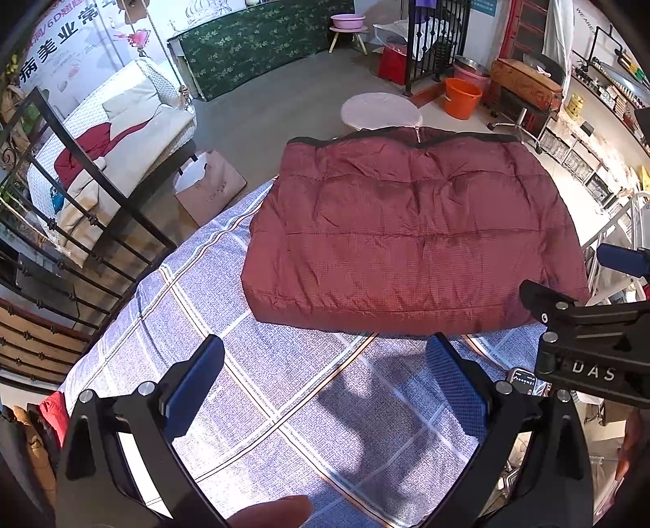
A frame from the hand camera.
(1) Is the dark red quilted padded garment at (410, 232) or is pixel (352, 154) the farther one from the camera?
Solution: Pixel (352, 154).
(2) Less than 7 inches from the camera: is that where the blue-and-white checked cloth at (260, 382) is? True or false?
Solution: False.
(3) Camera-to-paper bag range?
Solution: About 40.0 inches.
